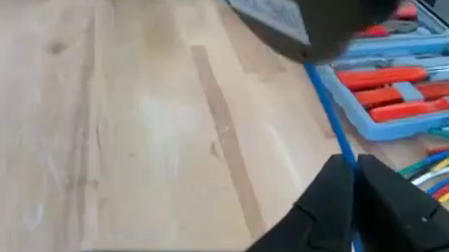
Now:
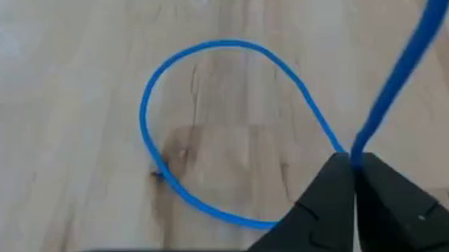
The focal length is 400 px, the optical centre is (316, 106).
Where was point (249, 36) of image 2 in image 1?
[84, 247]
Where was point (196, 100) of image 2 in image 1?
out of view
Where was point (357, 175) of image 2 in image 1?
on the gripper
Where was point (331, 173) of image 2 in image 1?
on the gripper
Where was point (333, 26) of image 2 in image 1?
[161, 218]
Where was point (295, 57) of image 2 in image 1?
out of view
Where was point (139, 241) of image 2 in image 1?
out of view
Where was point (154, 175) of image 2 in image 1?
out of view
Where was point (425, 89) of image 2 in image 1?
out of view
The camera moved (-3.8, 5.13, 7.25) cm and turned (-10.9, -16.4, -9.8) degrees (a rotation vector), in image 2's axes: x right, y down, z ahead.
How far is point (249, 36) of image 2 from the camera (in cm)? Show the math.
Same point in image 1: (84, 247)
Lens distortion: small
Corrected for the turn = (84, 247) rotated by (10.9, 16.4, 9.8) degrees = (213, 129)
Disparity in y = 129 - 36 = 93 px
Pixels from centre = 129 - 106 = 23 px
Depth = (focal length * move down - pixels from centre * move ahead) / disparity = (400 * 5.13 - 23 * 7.25) / 93 = (2052 - 166.75) / 93 = 1885.25 / 93 = 20.3 cm
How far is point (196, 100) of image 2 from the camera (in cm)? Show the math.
Same point in image 1: out of view, so can't triangulate
Depth by eye ~ 17.3 cm
